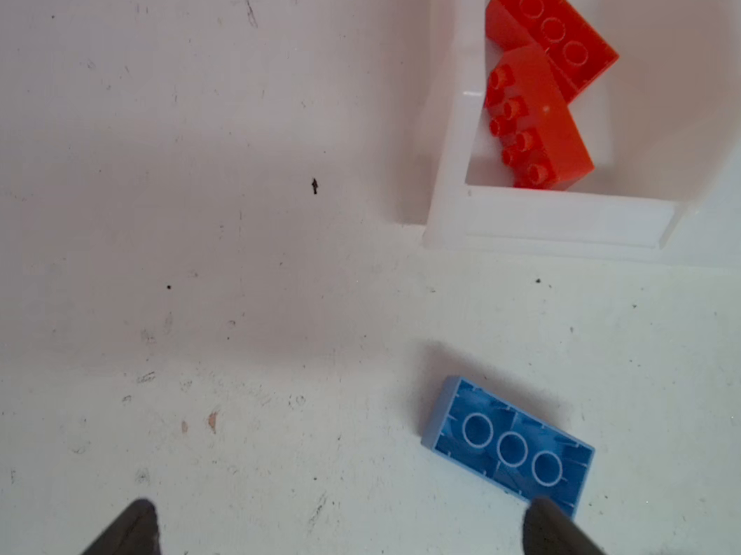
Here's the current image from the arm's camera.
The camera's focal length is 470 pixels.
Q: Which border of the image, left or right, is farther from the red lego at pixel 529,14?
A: left
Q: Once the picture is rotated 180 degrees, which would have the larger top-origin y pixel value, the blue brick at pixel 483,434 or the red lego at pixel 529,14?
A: the red lego
